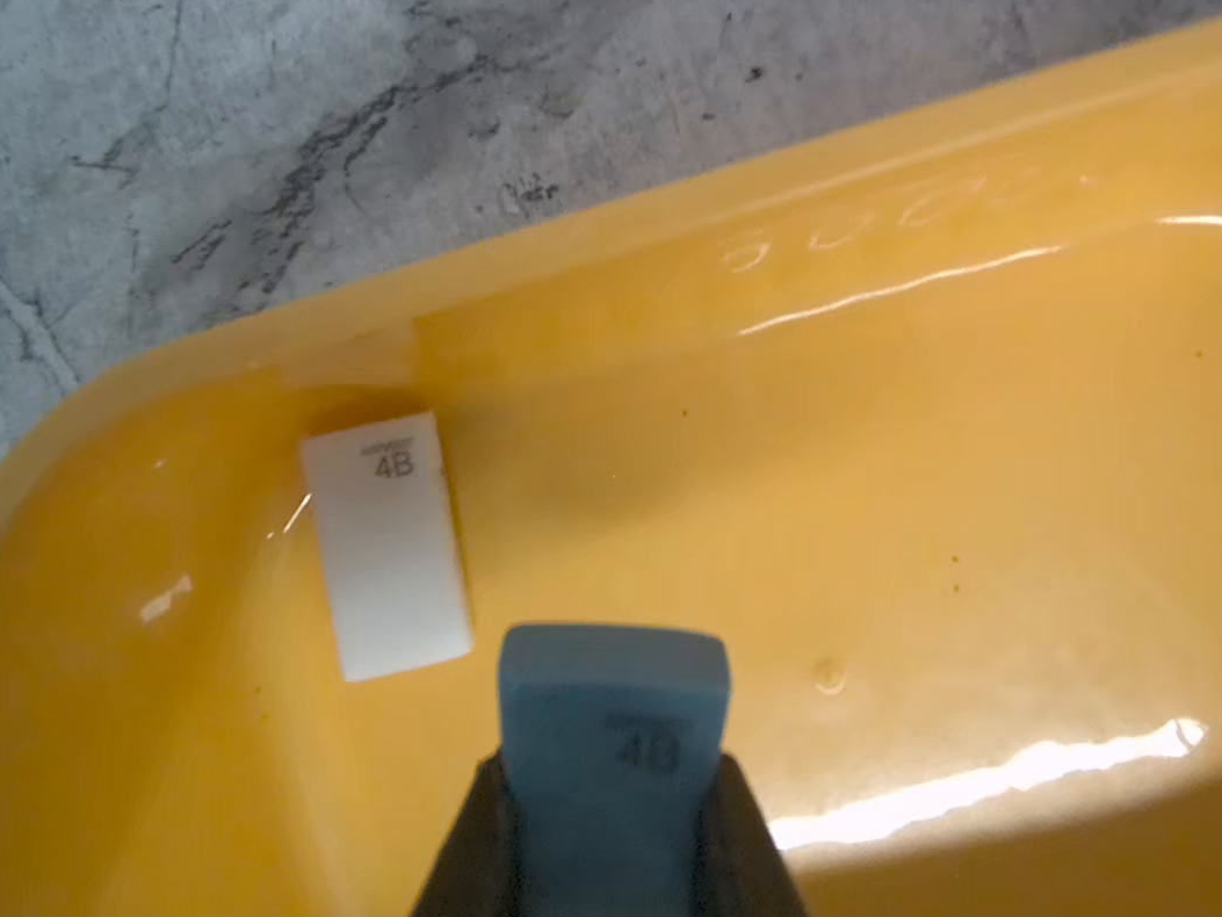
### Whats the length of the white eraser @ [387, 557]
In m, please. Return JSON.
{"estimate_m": 0.044}

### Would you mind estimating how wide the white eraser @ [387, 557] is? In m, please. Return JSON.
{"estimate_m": 0.025}

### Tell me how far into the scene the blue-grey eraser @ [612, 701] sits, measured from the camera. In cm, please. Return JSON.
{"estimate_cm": 7.7}

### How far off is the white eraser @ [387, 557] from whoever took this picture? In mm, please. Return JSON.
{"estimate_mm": 145}

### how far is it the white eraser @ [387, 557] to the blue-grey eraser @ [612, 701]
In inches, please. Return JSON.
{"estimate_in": 3.1}

